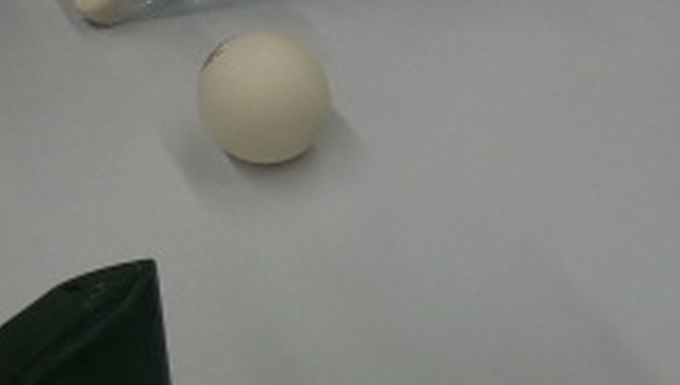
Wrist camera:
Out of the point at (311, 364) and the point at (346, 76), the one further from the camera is the point at (346, 76).
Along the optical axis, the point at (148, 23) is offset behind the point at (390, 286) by 7.6 cm.
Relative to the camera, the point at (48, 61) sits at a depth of 25.5 cm.
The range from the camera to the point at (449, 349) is 18.3 cm.
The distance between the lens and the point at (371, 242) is 20.6 cm.
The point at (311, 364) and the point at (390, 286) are 3.3 cm apart.
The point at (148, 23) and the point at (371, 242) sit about 13.0 cm from each other.
